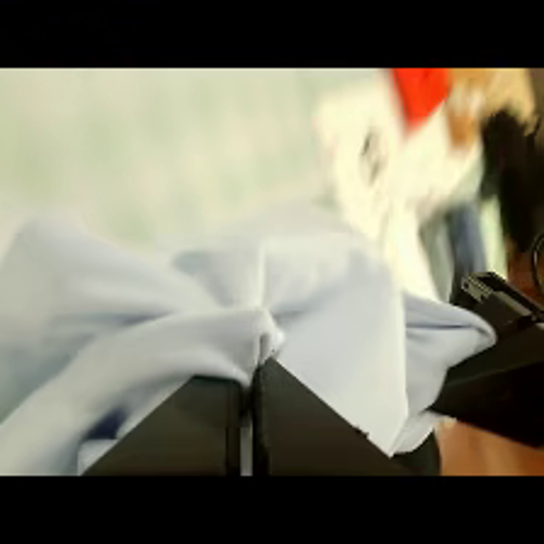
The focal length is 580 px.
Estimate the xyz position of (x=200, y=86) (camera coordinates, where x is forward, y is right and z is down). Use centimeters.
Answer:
(57.8, -5.3, -19.4)

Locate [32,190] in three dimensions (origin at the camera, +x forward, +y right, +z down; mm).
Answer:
(422, -160, -66)

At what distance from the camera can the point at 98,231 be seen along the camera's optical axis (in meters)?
0.470

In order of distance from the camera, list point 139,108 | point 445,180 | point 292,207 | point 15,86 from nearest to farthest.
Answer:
point 15,86 → point 139,108 → point 292,207 → point 445,180

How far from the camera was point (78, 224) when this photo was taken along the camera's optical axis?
0.455 meters

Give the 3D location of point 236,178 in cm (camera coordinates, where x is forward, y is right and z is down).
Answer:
(62.8, -1.8, -11.1)

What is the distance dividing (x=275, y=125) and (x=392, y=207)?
0.244 metres

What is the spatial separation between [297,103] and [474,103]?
499mm

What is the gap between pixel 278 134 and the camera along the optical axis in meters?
0.701

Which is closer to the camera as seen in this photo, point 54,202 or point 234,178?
point 54,202

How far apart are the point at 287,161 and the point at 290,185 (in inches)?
1.18

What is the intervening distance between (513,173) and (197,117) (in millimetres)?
779

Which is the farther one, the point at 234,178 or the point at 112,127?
the point at 234,178

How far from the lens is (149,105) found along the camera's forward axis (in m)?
0.519

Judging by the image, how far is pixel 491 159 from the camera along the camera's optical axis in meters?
1.138

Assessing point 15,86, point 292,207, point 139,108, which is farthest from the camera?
point 292,207

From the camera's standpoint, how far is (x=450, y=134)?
102.8 centimetres

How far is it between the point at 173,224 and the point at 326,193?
1.022 ft

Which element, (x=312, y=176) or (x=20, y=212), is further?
(x=312, y=176)

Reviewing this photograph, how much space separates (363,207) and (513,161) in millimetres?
482

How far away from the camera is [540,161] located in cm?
110.7

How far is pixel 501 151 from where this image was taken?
1.137 metres

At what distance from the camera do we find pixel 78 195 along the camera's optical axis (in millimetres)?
456
